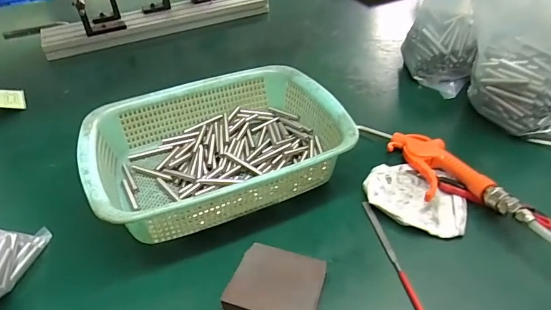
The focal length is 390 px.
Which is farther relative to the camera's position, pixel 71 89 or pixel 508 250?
pixel 71 89

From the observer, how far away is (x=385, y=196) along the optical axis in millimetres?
449

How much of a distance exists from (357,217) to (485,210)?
0.462ft

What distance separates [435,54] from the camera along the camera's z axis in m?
0.61

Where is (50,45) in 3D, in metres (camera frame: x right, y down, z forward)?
(-0.458, -0.222, 0.801)

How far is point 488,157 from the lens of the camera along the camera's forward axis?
56.6cm

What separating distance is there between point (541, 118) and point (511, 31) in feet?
0.39

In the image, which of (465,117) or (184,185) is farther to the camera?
(465,117)

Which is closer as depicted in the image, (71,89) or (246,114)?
(246,114)

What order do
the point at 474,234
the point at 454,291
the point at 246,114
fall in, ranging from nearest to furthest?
the point at 454,291 → the point at 474,234 → the point at 246,114

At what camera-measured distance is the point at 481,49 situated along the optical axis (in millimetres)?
524

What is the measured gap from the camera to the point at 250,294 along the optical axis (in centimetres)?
35.6

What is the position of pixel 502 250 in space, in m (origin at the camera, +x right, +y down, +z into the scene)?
(0.231, 0.097, 0.400)

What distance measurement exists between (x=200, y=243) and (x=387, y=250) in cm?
20.4

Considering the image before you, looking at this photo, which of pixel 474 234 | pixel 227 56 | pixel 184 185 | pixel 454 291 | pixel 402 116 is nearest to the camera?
pixel 454 291

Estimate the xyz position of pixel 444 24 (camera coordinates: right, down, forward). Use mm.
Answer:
(273, -210, 635)

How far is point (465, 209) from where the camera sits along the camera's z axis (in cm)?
44.1

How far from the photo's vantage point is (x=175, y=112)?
547 mm

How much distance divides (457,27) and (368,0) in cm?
38.1

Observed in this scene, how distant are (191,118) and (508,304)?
0.43 meters

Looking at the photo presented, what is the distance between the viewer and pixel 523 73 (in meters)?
0.50

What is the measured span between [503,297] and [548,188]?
21.7 cm

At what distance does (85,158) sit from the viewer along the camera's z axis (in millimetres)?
429
